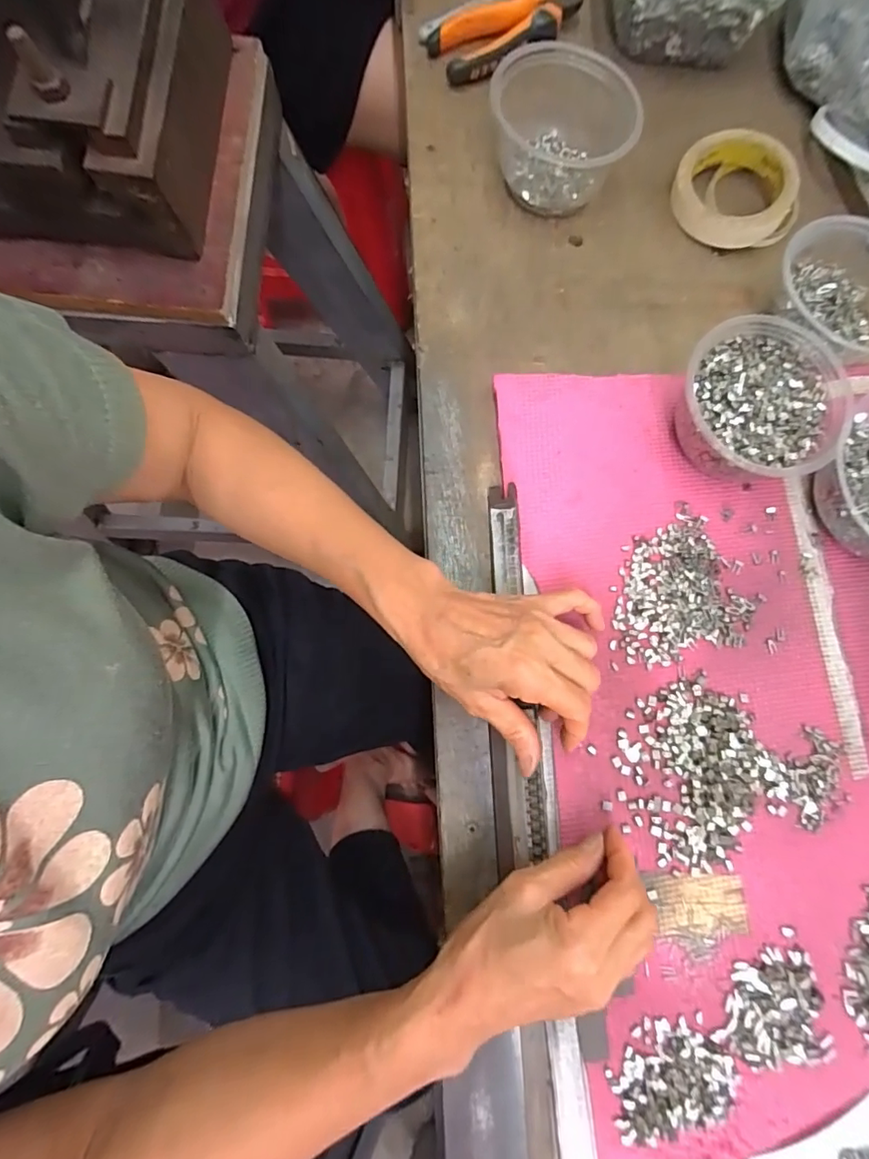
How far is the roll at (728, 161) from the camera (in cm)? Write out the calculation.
Edges: (670, 190), (799, 190)
True size: about 11.2 cm
Size in pixels = 799 - 670 = 129 px
Focal length: about 510 px
Depth = focal length * true size / size in pixels = 510 * 11.2 / 129 = 44.3 cm
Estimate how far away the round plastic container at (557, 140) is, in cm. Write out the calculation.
Edges: (563, 41), (563, 216)
True size: about 14.2 cm
Size in pixels = 216 - 41 = 175 px
Depth = focal length * true size / size in pixels = 510 * 14.2 / 175 = 41.4 cm
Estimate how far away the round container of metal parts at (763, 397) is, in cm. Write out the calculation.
Edges: (678, 400), (854, 398)
True size: about 12.9 cm
Size in pixels = sqrt((854 - 678)^2 + (400 - 398)^2) = 176 px
Depth = focal length * true size / size in pixels = 510 * 12.9 / 176 = 37.4 cm
